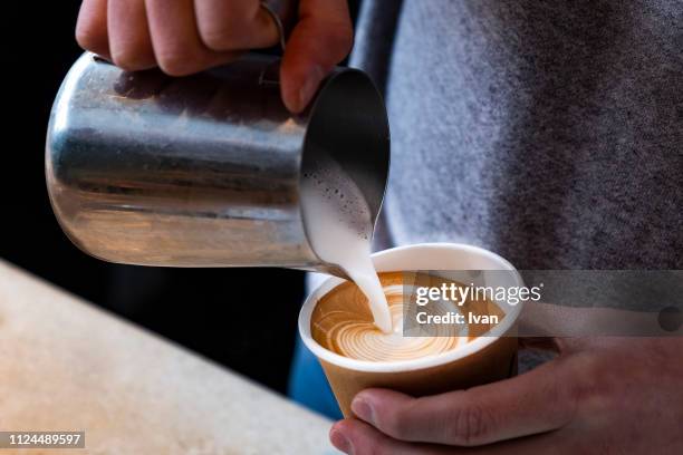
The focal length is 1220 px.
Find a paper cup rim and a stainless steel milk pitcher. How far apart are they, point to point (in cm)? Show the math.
Paper cup rim: pixel (413, 361), depth ≈ 44.7 cm
Stainless steel milk pitcher: pixel (203, 161), depth ≈ 43.6 cm
Difference in the image plane ≈ 10.5 cm
Depth difference = 44.7 - 43.6 = 1.1 cm
Straight-line distance = √(difference in the image plane² + depth difference²) = √(10.5² + 1.1²) = 10.6 cm
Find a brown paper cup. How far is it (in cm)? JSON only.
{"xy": [426, 368], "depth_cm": 44.4}
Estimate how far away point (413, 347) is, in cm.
49.6
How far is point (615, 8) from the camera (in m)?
0.506
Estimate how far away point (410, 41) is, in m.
0.623
